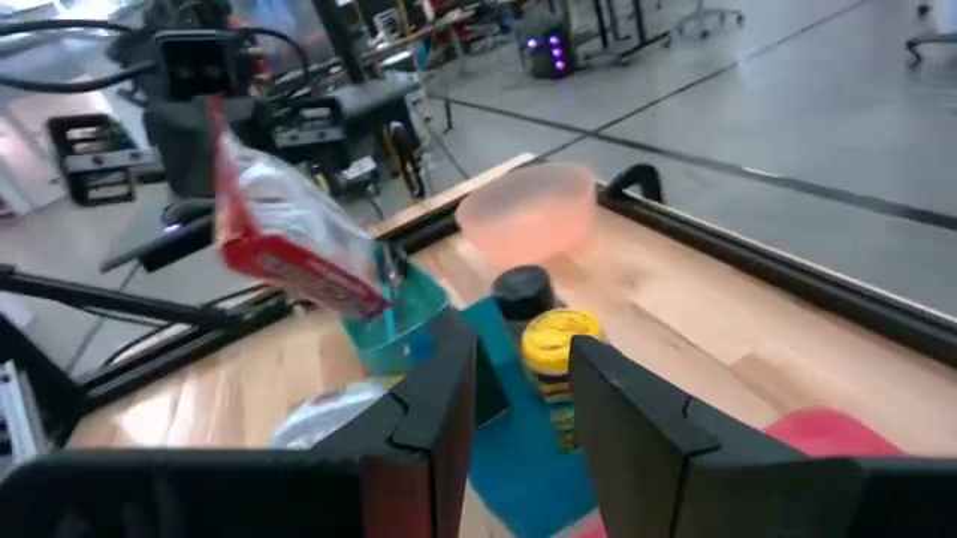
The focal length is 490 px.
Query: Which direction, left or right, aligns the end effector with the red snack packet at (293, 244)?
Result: left
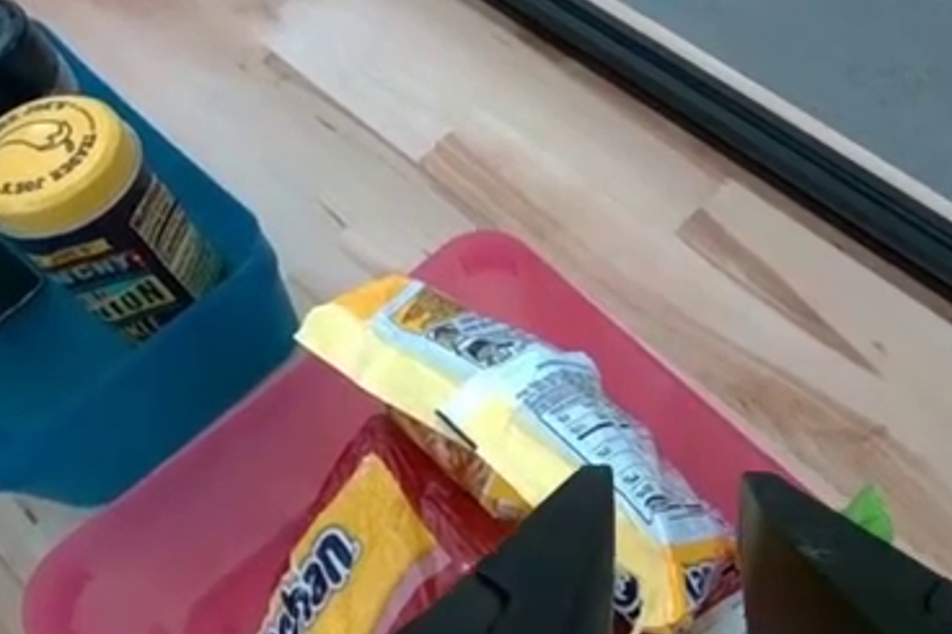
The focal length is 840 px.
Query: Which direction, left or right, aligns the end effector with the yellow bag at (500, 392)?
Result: left
